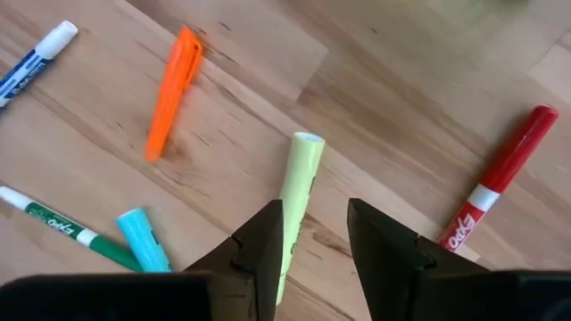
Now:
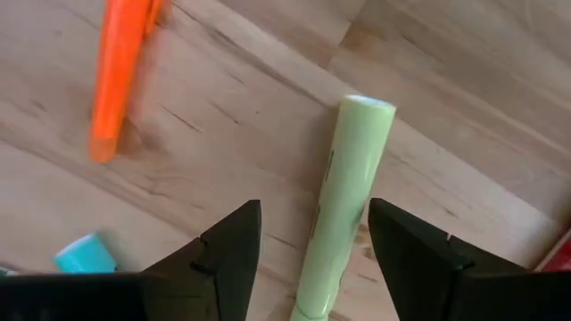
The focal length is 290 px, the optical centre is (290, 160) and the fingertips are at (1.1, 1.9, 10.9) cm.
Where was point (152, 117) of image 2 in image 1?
[183, 136]
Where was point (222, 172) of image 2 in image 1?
[223, 174]
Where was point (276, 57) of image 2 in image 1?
[257, 106]
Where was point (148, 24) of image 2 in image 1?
[186, 83]
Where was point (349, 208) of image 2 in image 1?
[295, 201]
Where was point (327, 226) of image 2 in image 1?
[286, 214]
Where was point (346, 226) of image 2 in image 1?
[294, 213]
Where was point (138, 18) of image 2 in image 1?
[181, 80]
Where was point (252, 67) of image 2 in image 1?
[244, 111]
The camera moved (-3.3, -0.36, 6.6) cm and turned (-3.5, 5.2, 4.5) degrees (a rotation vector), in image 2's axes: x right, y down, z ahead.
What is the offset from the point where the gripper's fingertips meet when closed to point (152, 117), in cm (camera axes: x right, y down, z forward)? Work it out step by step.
In image 1: (183, 136)
Lens distortion: small
Corrected for the turn = (183, 136) rotated by (3.5, -5.2, -4.5) degrees = (149, 127)
Disparity in y = 127 - 117 = 10 px
Pixels from centre = 127 - 160 = -33 px
Depth = (focal length * move down - pixels from centre * move ahead) / disparity = (290 * (-0.36) - (-33) * 6.6) / 10 = (-104.4 - (-217.8)) / 10 = 113.4 / 10 = 11.3 cm
Right of the camera = (x - centre x) * depth / focal length = (152 - 290) * 11.3 / 290 = -5.4 cm
Down from the camera = (y - centre y) * depth / focal length = (117 - 160) * 11.3 / 290 = -1.7 cm
Offset = (right, down, depth) - fingertips = (-5.4, -1.7, 11.3) - (1.1, 1.9, 10.9) = (-6.5, -3.6, 0.4) cm
If I closed now, would that point be between the fingertips? no
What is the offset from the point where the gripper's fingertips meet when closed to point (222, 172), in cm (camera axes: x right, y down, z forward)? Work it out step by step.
In image 1: (223, 174)
Lens distortion: small
Corrected for the turn = (223, 174) rotated by (3.5, -5.2, -4.5) degrees = (195, 163)
Disparity in x = 195 - 222 = -27 px
Pixels from centre = 195 - 290 = -95 px
Depth = (focal length * move right - pixels from centre * move ahead) / disparity = (290 * (-3.3) - (-95) * 6.6) / (-27) = (-957 - (-627)) / (-27) = -330 / (-27) = 12.2 cm
Right of the camera = (x - centre x) * depth / focal length = (222 - 290) * 12.2 / 290 = -2.9 cm
Down from the camera = (y - centre y) * depth / focal length = (172 - 160) * 12.2 / 290 = 0.5 cm
Offset = (right, down, depth) - fingertips = (-2.9, 0.5, 12.2) - (1.1, 1.9, 10.9) = (-4.0, -1.4, 1.3) cm
If I closed now, would that point be between the fingertips? no
